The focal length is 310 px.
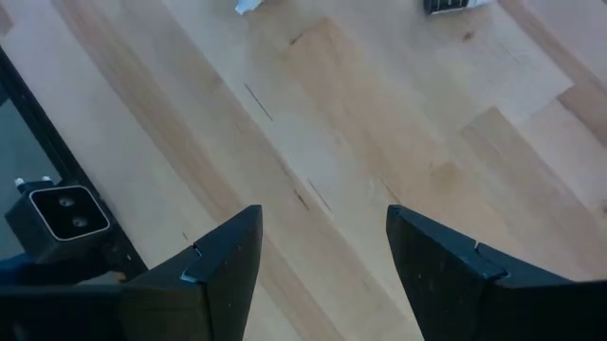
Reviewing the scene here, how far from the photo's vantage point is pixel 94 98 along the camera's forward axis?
0.255 metres

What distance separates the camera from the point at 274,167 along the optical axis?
22.7 cm

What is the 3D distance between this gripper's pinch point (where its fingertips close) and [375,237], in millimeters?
115

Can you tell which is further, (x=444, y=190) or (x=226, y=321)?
(x=444, y=190)

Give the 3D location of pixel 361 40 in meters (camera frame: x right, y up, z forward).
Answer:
(0.042, 0.091, 0.216)

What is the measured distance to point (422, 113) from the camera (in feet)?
0.685

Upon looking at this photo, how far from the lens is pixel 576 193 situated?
19.2cm

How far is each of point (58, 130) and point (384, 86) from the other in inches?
10.68

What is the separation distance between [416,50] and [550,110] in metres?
0.092

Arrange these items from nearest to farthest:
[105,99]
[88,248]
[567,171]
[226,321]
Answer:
[226,321] → [567,171] → [88,248] → [105,99]

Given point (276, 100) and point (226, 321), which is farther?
point (276, 100)

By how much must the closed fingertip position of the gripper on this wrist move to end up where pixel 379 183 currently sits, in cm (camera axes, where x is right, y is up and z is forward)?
(4.3, 0.9, 10.4)

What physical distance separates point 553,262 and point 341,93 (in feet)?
0.575

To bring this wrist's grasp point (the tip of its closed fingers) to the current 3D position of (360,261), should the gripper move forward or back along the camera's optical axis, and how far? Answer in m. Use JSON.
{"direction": "forward", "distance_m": 0.106}

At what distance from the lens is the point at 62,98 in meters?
0.261

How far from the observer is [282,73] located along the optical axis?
0.227 metres

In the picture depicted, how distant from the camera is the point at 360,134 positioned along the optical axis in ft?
0.709

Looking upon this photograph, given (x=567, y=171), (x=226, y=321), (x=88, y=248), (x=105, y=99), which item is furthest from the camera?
(x=105, y=99)

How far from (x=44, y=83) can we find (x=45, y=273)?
0.525 feet

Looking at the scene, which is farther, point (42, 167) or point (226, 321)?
point (42, 167)

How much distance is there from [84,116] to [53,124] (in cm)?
3.2

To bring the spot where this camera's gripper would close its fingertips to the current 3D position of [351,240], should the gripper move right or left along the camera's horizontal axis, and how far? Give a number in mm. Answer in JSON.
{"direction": "right", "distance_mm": 23}

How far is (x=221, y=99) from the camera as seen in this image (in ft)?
0.771

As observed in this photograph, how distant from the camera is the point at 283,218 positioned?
8.86 inches

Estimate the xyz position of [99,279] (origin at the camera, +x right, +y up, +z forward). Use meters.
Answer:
(-0.167, -0.090, 0.250)

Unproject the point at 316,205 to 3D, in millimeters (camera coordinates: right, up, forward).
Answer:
(10, -25, 221)
